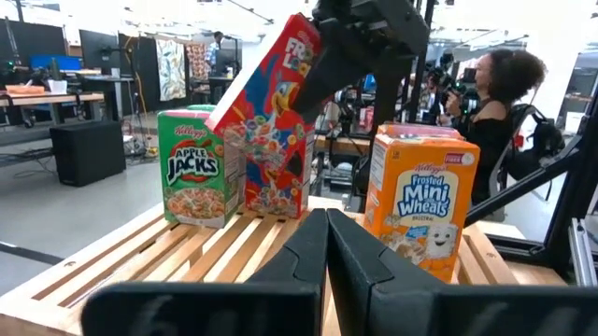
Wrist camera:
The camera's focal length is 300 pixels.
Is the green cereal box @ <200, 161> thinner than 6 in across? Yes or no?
Yes
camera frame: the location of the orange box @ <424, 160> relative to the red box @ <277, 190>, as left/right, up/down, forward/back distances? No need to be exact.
5 in to the right, 1 in up and 5 in back
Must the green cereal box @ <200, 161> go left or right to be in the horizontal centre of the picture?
Right
